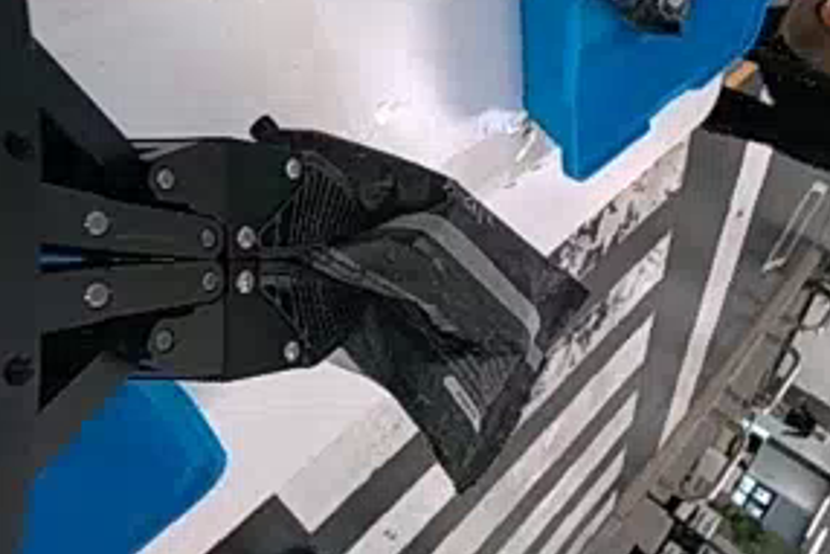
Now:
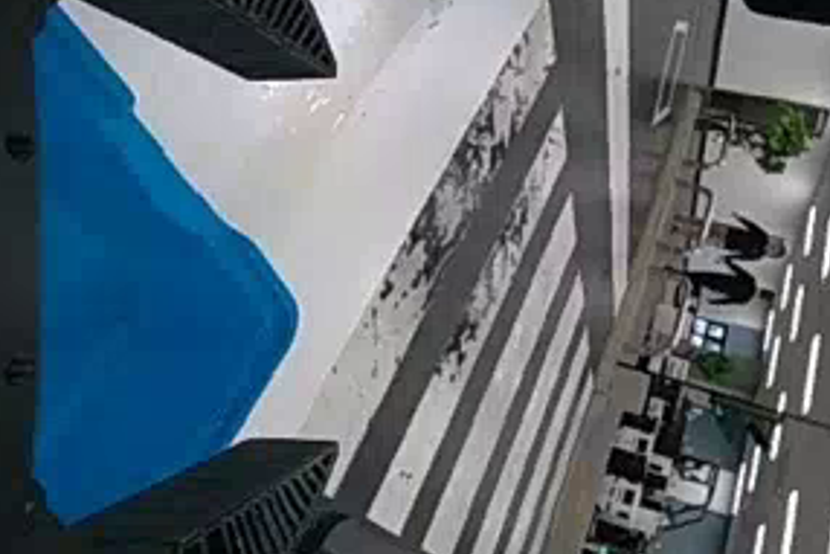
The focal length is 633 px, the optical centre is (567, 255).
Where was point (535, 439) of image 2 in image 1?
[534, 541]
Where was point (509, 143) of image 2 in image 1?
[607, 251]
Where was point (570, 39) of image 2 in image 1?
[702, 168]
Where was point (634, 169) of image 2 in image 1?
[727, 308]
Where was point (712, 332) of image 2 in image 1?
[757, 494]
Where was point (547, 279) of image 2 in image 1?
[602, 385]
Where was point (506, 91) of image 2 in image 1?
[620, 204]
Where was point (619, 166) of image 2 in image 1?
[713, 301]
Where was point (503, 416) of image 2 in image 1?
[510, 507]
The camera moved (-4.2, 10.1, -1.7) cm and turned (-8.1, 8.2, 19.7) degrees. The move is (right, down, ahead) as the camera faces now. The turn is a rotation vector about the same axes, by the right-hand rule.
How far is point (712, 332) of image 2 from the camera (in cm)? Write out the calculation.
In image 1: (757, 494)
Lens distortion: small
With the camera's turn undone = (757, 494) rotated by (8.1, -8.2, -19.7) degrees = (708, 334)
Parallax in x = 708 − 712 = -4 px, too small to triangulate
Estimated depth ≈ 1015.2 cm
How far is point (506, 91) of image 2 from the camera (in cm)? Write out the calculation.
In image 1: (620, 204)
Lens distortion: small
With the camera's turn undone = (620, 204) rotated by (8.1, -8.2, -19.7) degrees = (495, 114)
Parallax in y = 114 − 91 = 23 px
Pixels from centre = 114 − 255 = -141 px
Depth = (focal length × move down − pixels from centre × move ahead) ÷ parallax = (633 × 10.1 − (-141) × (-1.7)) ÷ 23 = (6393.3 − 239.7) ÷ 23 = 6153.6 ÷ 23 = 267.5 cm
